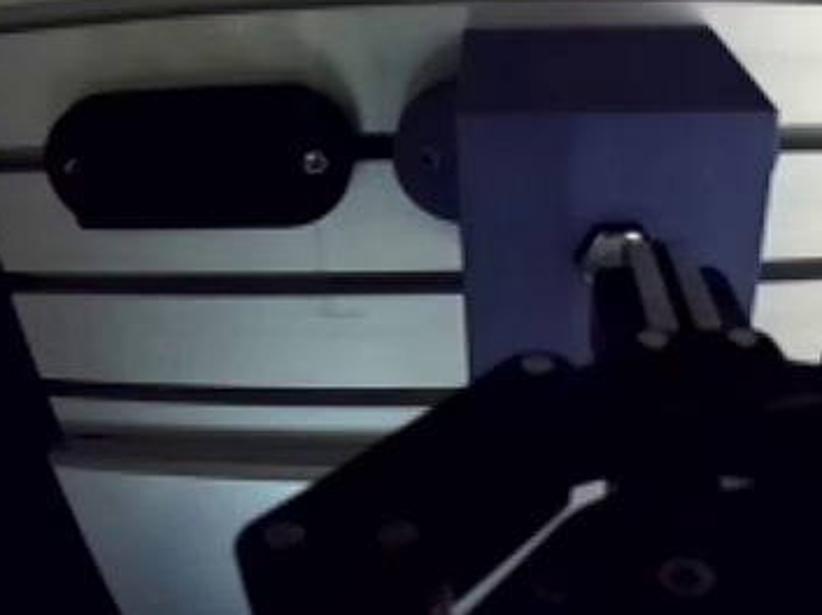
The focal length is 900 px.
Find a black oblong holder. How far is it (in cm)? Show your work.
Position in the image: (196, 157)
Endpoints: (201, 89), (201, 227)
Span in the image = 227 − 89 = 138 px
Real span ≈ 4.3 cm
Depth = focal length × real span / span in the image = 900 × 4.3 / 138 = 28.0 cm
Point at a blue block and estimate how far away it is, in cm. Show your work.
Position in the image: (615, 115)
Endpoints: (462, 202), (767, 197)
Span in the image = √((767 − 462)² + (202 − 197)²) = 305 px
Real span ≈ 7.3 cm
Depth = focal length × real span / span in the image = 900 × 7.3 / 305 = 21.5 cm
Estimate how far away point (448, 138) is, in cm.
26.5
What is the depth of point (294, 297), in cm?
30.3
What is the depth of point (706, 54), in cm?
23.5
